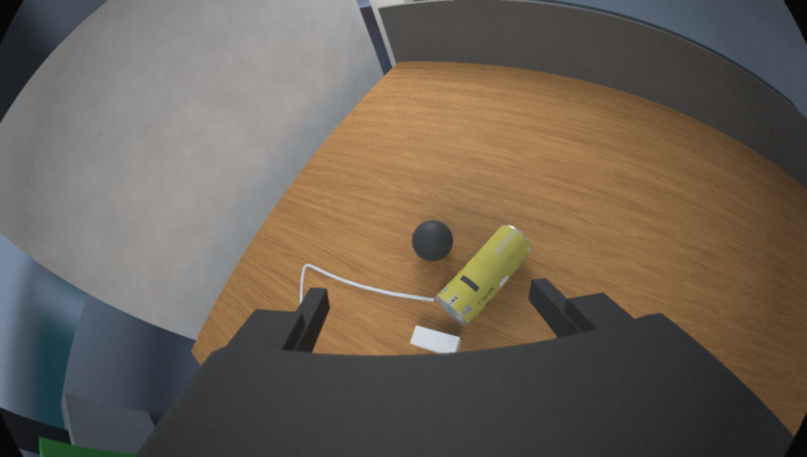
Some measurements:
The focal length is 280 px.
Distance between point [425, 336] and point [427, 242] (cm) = 11.7
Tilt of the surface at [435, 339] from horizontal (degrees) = 0
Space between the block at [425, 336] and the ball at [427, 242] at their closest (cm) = 8.9
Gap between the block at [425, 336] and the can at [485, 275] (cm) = 1.5
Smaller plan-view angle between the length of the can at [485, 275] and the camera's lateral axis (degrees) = 43
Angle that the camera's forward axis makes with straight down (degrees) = 34
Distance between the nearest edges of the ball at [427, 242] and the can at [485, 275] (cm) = 3.1
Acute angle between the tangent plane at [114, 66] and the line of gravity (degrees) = 0
